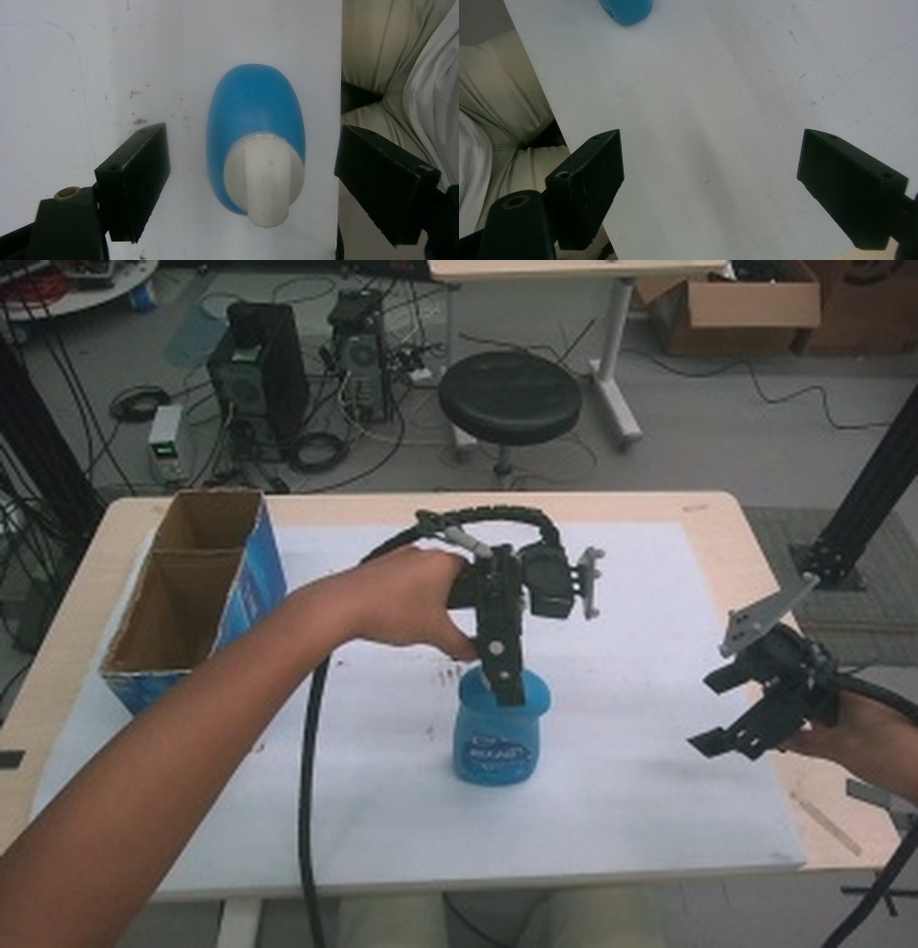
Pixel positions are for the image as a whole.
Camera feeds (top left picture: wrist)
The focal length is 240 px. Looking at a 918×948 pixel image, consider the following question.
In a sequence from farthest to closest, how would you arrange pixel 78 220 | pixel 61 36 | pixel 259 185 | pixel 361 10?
pixel 361 10
pixel 61 36
pixel 259 185
pixel 78 220

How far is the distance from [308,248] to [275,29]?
275 millimetres

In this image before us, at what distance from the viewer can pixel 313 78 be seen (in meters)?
0.270

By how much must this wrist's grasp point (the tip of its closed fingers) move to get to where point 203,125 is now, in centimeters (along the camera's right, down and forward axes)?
(-4.1, -1.2, 16.6)

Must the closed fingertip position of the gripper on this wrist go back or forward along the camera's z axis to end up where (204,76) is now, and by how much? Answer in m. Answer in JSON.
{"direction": "forward", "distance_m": 0.156}

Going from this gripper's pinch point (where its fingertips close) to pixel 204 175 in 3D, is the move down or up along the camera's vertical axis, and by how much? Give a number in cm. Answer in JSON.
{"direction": "down", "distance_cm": 4.9}

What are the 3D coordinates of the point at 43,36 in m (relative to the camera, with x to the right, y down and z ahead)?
(-0.210, -0.105, 0.263)

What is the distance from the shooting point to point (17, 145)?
28.2 cm

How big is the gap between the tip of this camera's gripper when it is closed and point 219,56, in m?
0.179

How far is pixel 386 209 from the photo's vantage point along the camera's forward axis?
7.6 centimetres

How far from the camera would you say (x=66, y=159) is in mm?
285

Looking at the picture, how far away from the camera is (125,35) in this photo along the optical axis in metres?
0.262

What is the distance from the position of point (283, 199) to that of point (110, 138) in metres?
0.255

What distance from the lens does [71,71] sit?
0.269 metres

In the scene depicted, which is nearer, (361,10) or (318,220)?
(318,220)

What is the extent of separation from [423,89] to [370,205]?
0.367 metres

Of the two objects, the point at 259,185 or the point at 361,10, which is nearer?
the point at 259,185

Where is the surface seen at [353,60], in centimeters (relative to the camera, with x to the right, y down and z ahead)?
(21.5, -12.2, 40.6)

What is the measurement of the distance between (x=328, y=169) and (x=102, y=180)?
0.273m

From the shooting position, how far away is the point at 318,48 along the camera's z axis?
10.43 inches

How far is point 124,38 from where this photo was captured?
0.263 m

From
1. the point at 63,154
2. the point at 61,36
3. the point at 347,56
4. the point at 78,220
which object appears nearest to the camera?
the point at 78,220

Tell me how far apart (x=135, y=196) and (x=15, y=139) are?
1.010 ft

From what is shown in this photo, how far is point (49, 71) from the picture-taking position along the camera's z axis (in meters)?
0.269

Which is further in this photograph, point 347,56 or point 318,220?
point 347,56

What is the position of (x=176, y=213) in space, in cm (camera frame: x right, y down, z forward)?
(-6.7, 10.4, 29.6)

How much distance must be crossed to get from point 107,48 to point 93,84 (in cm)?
4.4
